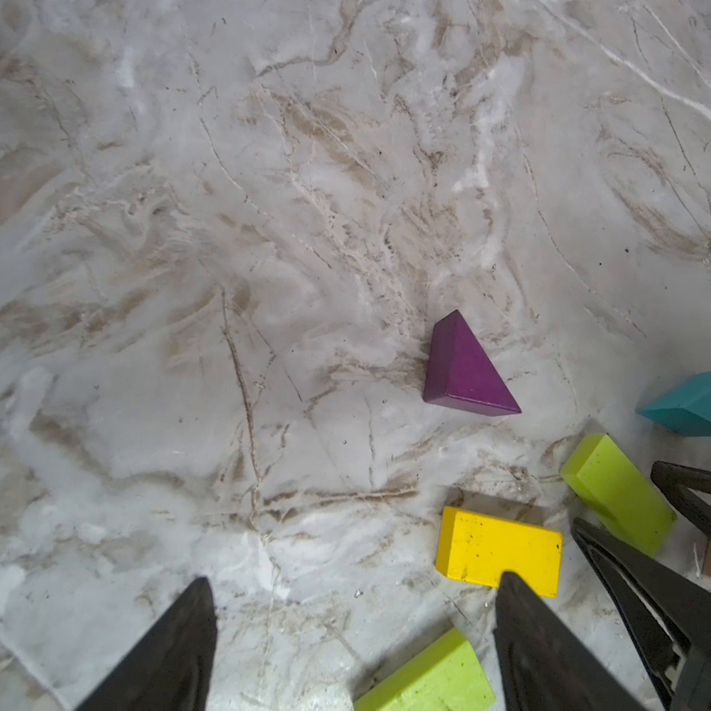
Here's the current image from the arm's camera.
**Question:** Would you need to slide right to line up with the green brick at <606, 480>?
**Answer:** yes

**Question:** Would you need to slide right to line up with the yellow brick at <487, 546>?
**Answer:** yes

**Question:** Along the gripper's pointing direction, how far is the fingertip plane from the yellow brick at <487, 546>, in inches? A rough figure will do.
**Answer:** 3 in

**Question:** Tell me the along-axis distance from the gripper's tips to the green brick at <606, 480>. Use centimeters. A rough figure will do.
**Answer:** 10 cm

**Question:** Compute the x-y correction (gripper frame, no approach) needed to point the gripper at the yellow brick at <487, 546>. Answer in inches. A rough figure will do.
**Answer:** right by 3 in / down by 3 in

